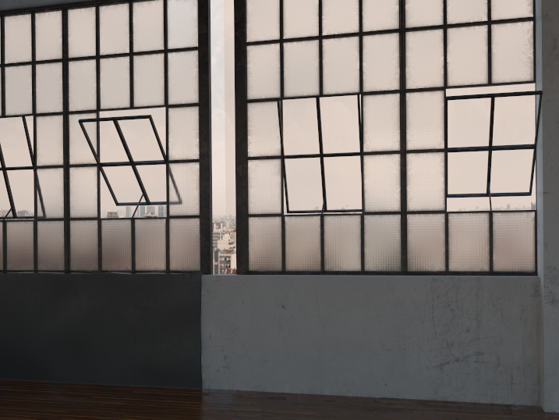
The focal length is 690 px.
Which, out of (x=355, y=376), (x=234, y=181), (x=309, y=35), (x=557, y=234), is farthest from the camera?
(x=234, y=181)

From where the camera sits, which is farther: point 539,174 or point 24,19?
point 24,19

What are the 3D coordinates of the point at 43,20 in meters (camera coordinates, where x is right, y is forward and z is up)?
(-2.03, 5.94, 1.62)

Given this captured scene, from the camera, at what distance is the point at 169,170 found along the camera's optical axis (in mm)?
5623

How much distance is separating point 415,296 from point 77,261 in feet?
9.21

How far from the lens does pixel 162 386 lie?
5.39 m

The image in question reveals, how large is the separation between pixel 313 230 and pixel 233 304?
2.75 ft

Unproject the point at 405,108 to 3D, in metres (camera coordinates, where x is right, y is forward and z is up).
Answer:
(0.93, 5.20, 0.74)

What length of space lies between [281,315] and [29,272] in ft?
7.19

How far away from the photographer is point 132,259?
222 inches

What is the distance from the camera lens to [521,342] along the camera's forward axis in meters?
4.81

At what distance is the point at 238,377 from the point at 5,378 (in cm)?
206

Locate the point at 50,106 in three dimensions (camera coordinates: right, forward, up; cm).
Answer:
(-196, 590, 88)

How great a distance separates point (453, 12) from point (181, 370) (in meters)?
3.37

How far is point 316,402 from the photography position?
487 cm

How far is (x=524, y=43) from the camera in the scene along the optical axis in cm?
504

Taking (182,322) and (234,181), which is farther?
(234,181)

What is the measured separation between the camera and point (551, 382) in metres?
4.59

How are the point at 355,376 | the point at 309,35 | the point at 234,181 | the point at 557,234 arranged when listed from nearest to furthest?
the point at 557,234 < the point at 355,376 < the point at 309,35 < the point at 234,181

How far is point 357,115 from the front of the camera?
519 centimetres

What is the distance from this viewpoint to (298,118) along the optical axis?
208 inches

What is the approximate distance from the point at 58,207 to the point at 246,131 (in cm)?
177

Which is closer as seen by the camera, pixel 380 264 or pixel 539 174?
pixel 539 174
